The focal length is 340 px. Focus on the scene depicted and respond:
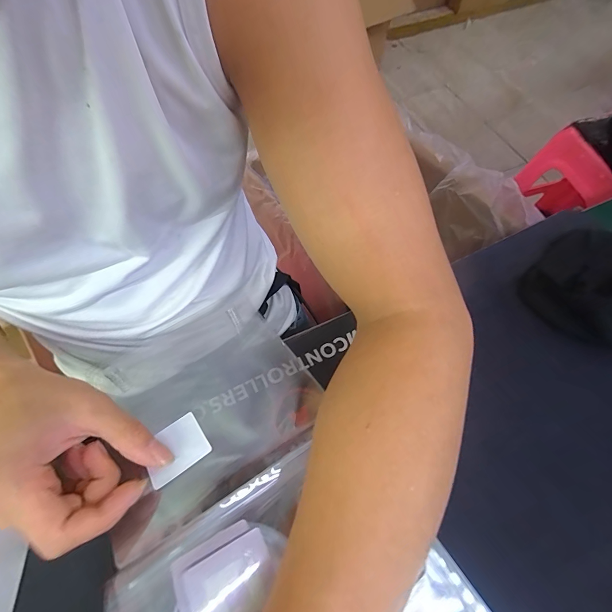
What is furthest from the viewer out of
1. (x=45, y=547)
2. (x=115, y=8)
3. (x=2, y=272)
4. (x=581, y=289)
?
(x=581, y=289)

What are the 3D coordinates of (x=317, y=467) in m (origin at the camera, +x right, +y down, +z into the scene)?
(0.006, 0.082, 0.170)

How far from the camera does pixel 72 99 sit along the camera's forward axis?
0.166 metres

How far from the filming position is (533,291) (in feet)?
1.064

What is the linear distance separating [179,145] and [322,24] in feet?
0.341

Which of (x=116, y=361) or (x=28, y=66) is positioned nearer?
(x=28, y=66)

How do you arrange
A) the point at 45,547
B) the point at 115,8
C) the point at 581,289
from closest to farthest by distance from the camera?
the point at 115,8
the point at 45,547
the point at 581,289

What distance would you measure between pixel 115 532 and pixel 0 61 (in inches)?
9.60

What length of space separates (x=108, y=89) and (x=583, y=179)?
102.7cm

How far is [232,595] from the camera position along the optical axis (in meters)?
0.162

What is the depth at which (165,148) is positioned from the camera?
202 millimetres

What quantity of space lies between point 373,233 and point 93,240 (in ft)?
0.638

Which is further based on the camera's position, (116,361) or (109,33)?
(116,361)

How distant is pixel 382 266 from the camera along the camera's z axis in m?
0.192

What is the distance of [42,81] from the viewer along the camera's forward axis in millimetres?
155

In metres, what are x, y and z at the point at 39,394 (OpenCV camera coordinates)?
(-0.167, 0.056, 0.211)

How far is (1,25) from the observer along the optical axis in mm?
136

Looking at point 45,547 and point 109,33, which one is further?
point 45,547

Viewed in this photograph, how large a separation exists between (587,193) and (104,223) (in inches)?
40.23

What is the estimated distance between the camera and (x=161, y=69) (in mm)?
168

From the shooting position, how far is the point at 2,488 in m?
0.173

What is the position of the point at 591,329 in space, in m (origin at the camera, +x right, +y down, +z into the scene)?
(0.248, 0.021, 0.291)

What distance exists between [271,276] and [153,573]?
0.301 meters
